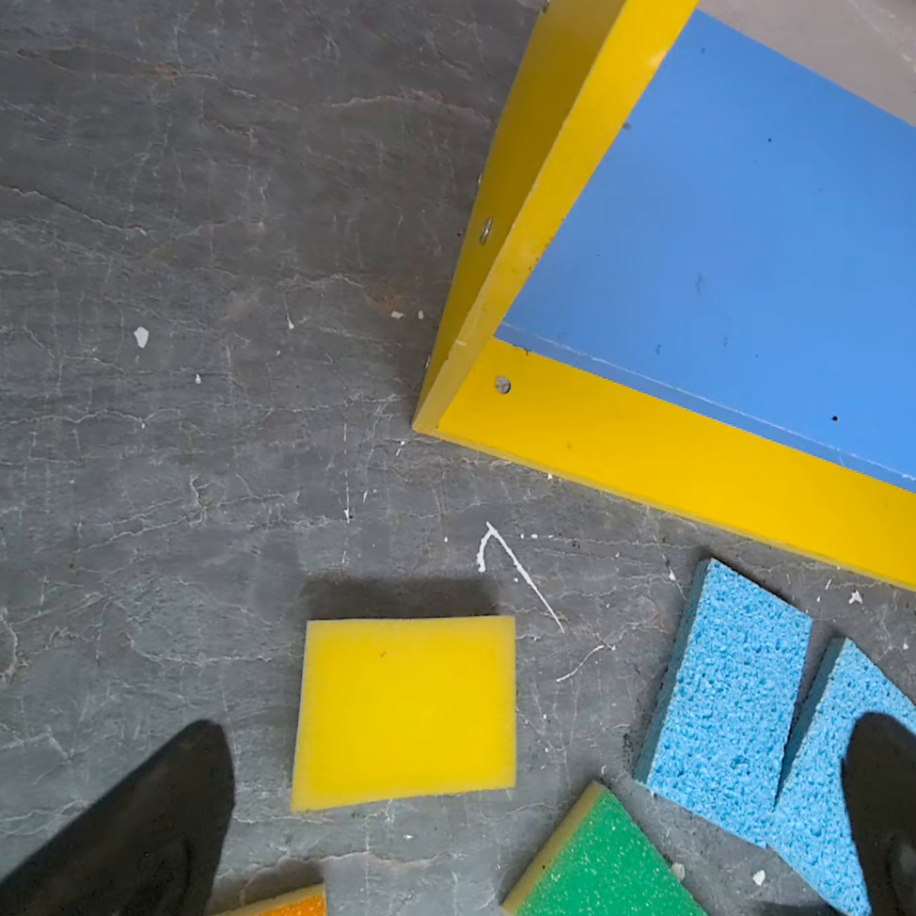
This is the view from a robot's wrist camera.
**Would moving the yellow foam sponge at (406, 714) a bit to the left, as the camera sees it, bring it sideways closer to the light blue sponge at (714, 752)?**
no

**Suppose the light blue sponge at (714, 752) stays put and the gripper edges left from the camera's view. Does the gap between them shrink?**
no

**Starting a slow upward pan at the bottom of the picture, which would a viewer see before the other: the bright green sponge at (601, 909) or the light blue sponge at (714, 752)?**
the bright green sponge

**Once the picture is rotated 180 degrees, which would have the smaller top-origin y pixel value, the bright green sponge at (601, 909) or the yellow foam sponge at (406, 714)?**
the bright green sponge

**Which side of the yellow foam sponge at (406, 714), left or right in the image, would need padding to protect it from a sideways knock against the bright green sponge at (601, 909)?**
right

